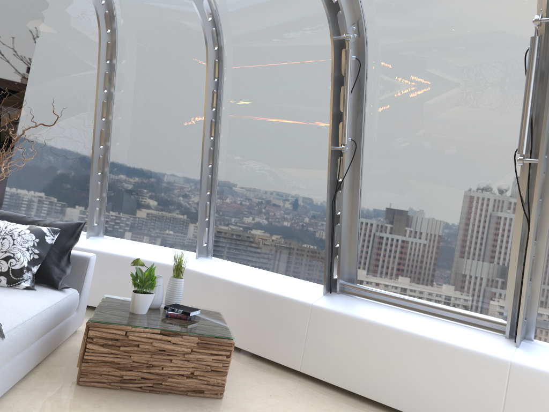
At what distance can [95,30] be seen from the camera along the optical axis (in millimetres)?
4914

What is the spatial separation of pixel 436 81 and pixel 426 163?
2.09 feet

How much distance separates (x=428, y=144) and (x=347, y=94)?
752 mm

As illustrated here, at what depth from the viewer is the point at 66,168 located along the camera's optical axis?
5.35m

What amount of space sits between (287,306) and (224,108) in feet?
7.09

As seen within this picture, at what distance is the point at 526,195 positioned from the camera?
3254 millimetres

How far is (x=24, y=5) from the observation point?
4.87 meters

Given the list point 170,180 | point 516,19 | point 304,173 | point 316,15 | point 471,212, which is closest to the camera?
point 516,19

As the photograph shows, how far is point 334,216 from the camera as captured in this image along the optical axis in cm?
409

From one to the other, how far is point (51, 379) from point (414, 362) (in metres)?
2.49

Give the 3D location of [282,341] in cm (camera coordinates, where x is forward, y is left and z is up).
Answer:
(414, -7, -118)

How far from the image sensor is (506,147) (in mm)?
3446

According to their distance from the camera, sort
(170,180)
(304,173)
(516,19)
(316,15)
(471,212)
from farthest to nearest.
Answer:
(170,180)
(304,173)
(316,15)
(471,212)
(516,19)

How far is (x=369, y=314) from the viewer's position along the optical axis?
12.5 ft

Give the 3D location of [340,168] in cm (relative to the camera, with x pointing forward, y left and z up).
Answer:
(422, -59, 33)

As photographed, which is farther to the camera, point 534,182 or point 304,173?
point 304,173

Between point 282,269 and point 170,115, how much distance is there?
2.02 metres

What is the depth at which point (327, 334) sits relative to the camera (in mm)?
3907

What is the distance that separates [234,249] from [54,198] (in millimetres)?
2175

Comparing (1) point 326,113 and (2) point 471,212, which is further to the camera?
(1) point 326,113

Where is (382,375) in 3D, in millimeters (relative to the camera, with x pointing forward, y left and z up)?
(3604, -819, -1282)

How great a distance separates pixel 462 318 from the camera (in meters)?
3.65
